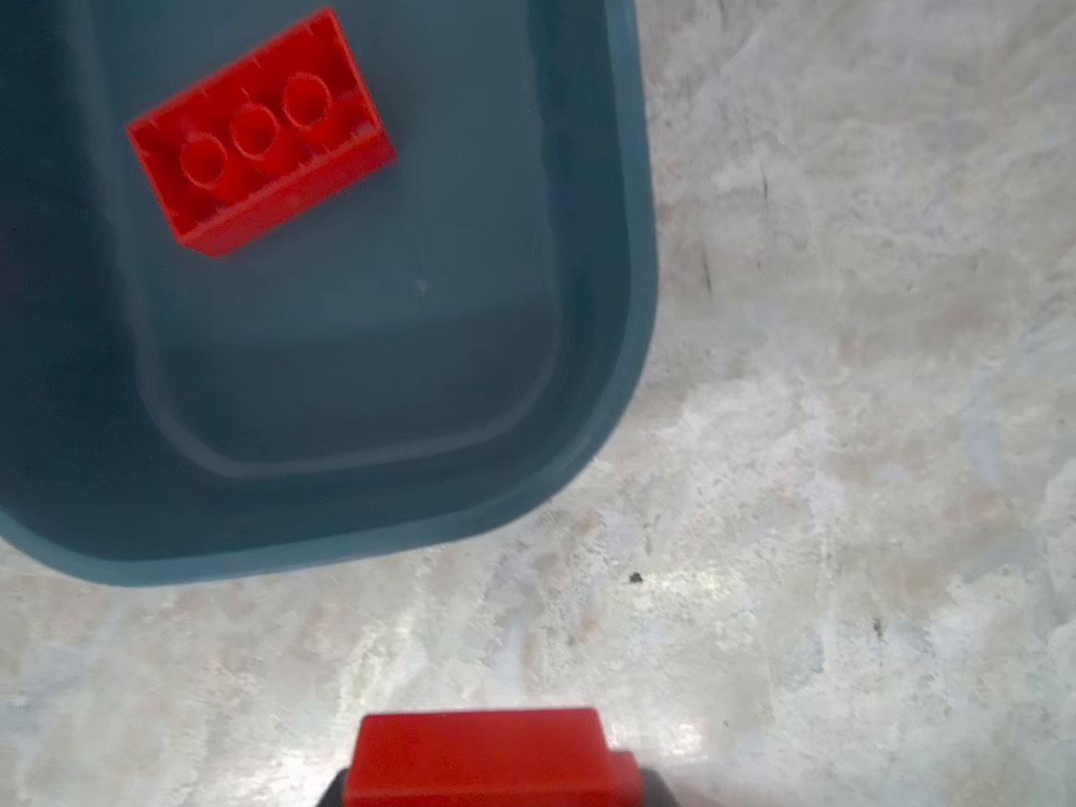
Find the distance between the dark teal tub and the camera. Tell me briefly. Its depth is about 0.182 meters.
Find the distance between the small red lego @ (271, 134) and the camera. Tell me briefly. Its depth is about 0.158 meters.
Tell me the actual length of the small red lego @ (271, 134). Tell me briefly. Around 0.064 meters, longest side.
